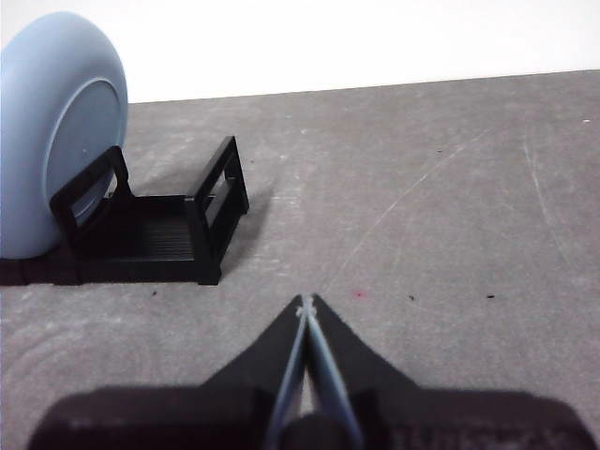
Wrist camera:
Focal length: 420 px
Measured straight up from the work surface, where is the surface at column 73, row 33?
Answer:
18.0 cm
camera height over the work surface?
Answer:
21.5 cm
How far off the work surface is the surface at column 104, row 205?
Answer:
3.0 cm
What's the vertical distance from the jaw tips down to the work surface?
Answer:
12.1 cm
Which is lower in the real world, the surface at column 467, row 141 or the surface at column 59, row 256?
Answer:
the surface at column 467, row 141
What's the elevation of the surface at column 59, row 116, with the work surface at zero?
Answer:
13.5 cm
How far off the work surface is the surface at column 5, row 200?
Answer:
9.6 cm
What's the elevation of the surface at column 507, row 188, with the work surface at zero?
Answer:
0.0 cm
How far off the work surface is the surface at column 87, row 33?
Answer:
17.7 cm
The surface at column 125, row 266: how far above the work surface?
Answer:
1.6 cm
